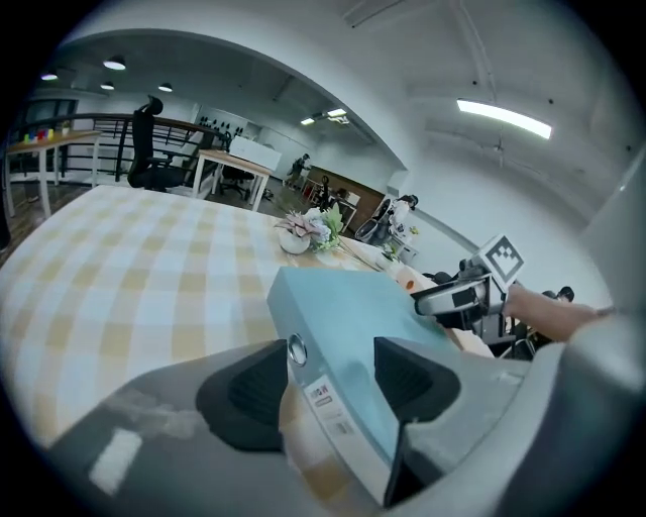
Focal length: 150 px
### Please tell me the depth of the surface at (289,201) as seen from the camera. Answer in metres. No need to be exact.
4.0 m

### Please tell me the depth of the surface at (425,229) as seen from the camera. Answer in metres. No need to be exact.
2.7 m

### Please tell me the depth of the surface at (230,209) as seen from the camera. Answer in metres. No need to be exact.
0.3 m

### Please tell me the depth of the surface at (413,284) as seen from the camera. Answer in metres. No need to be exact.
0.4 m

